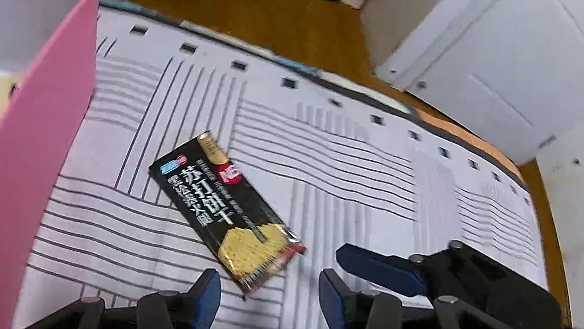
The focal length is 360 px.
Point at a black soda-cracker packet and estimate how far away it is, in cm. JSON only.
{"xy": [227, 212], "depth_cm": 24.9}
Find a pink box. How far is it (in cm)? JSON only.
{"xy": [28, 21], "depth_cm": 20.1}
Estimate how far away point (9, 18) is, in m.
0.196
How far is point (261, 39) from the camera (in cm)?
109.9
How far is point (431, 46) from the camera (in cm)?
109.0
